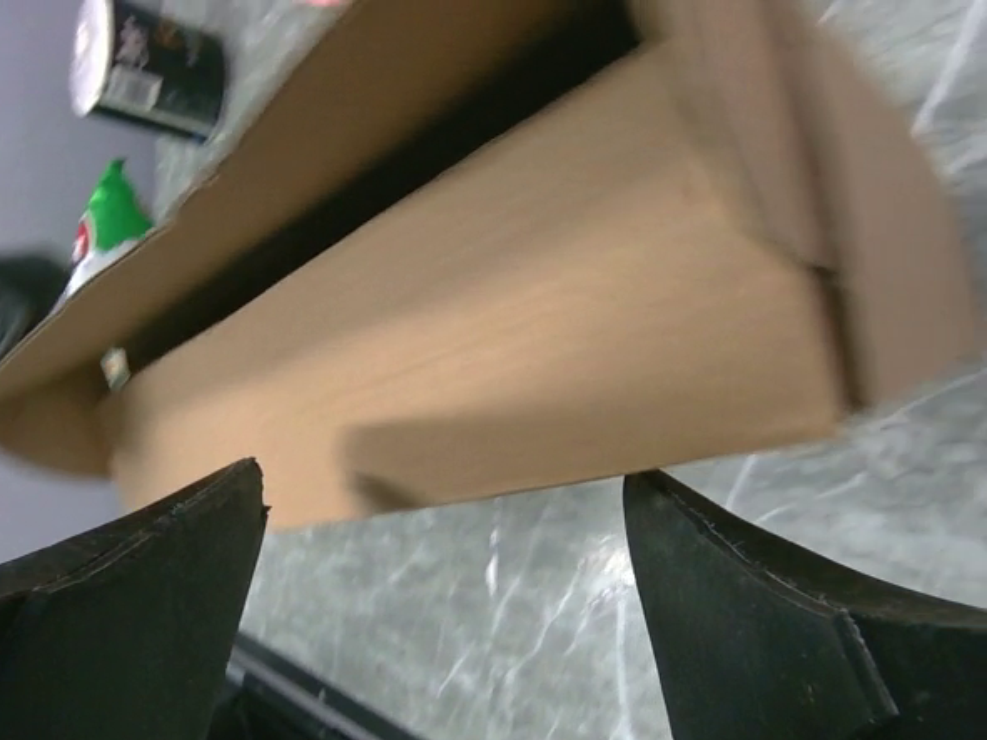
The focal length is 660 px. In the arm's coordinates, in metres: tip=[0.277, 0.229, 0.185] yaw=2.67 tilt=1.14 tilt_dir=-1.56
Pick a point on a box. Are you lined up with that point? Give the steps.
Box: at (416, 299)
Going straight down, the gripper lands at: (441, 478)
Gap right in the image ≈ 0.009 m (measured parallel to the ground, though from here the point appears left of the landing spot)
Gap up in the image ≈ 0.037 m
Image right, in the arm's axes = (cos(yaw), sin(yaw)) = (cos(2.67), sin(2.67)) = (-0.891, 0.454)
Image up, in the arm's axes = (-sin(yaw), cos(yaw)) = (-0.454, -0.891)
Move = gap right × image right + gap up × image up = 0.009 × (-0.891, 0.454) + 0.037 × (-0.454, -0.891) = (-0.025, -0.029) m
Target = tip + move = (0.277, 0.229) + (-0.025, -0.029) = (0.252, 0.200) m
Distance to move = √((-0.025)² + (-0.029)²) = 0.038 m
Lined up (within 0.02 m)? 0.038 ≥ 0.02, so no
